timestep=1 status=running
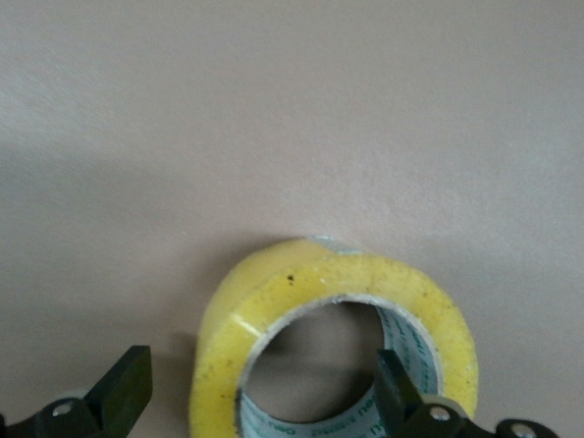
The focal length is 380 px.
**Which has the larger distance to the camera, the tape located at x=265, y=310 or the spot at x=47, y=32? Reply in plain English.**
The spot at x=47, y=32.

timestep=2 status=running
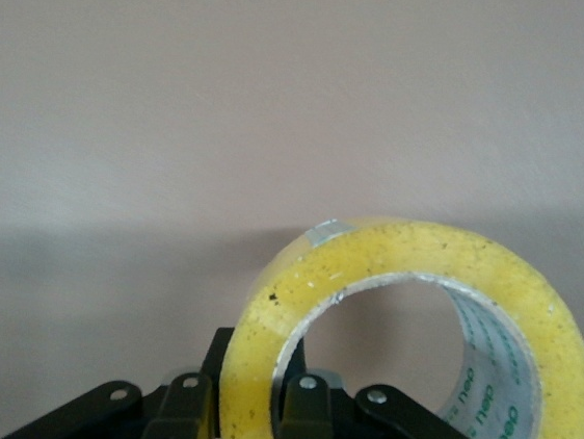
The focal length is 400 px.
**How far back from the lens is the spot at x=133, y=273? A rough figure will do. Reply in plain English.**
Close to 240 millimetres.

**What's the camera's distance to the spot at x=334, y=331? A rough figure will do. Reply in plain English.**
It's 237 millimetres away.

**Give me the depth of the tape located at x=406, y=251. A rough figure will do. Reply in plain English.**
Its depth is about 115 millimetres.

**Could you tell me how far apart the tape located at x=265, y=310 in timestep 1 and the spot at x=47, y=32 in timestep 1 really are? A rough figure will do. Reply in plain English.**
It comes to 137 millimetres.

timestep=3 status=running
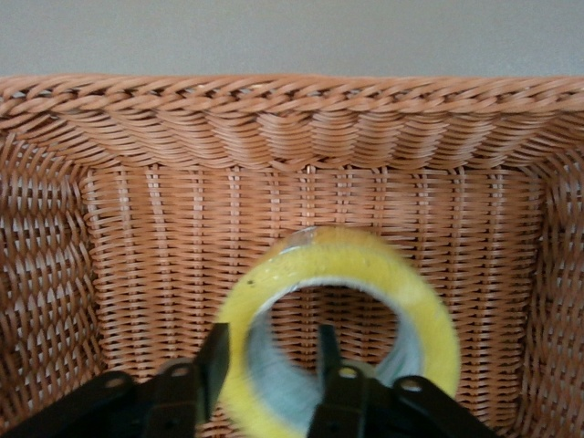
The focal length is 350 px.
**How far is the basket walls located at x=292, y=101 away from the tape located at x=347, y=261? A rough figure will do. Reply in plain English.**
~73 millimetres

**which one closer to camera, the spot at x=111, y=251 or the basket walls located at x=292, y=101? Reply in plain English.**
The basket walls located at x=292, y=101 are nearer the lens.

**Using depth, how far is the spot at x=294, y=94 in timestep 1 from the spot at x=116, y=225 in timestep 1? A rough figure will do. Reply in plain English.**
Somewhere around 95 millimetres.

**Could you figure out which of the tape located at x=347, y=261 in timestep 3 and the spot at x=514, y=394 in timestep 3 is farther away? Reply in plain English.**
Probably the spot at x=514, y=394 in timestep 3.

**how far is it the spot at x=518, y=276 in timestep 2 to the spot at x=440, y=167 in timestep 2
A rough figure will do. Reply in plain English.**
I get 132 millimetres.

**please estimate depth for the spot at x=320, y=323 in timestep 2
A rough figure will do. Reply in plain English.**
The camera is 238 millimetres from the spot at x=320, y=323 in timestep 2.

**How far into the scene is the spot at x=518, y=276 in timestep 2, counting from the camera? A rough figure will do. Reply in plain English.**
I'd estimate 114 millimetres.

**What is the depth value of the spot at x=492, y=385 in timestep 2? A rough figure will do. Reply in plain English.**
142 millimetres or so.

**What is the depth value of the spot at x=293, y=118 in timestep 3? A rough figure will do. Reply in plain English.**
Approximately 162 millimetres.

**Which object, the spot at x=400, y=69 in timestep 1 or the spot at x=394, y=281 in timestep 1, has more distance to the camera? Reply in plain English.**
The spot at x=400, y=69 in timestep 1, by depth.

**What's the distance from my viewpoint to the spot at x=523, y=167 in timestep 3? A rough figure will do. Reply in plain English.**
Somewhere near 202 millimetres.

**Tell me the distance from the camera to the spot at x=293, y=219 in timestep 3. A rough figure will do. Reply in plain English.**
216 millimetres.

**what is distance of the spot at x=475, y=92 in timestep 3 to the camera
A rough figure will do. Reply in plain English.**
147 millimetres, roughly.

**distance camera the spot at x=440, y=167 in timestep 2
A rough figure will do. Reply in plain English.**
235 millimetres or so.

